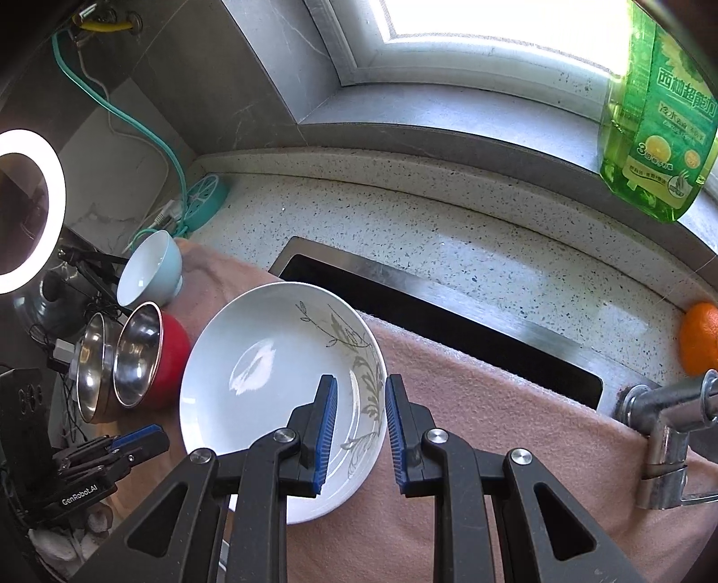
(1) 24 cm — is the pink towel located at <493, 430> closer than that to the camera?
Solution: yes
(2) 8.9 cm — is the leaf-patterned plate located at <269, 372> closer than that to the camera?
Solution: no
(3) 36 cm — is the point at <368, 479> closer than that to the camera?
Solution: yes
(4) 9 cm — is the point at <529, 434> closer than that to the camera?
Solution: no
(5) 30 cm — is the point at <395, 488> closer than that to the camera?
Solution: yes
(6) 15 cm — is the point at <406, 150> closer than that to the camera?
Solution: no
